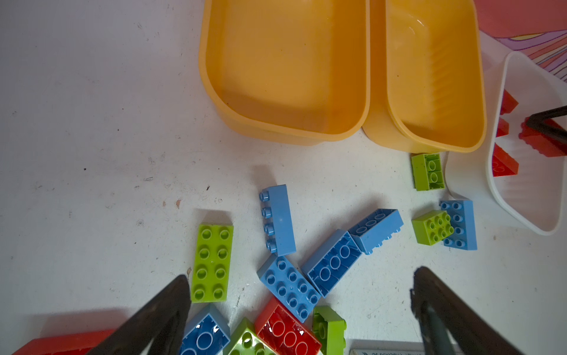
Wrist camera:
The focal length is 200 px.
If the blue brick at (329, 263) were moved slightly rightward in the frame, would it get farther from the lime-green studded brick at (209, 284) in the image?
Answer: yes
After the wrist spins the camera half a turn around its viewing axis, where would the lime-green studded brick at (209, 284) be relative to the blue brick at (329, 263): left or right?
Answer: right
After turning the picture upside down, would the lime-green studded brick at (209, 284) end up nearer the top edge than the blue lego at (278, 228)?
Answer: yes
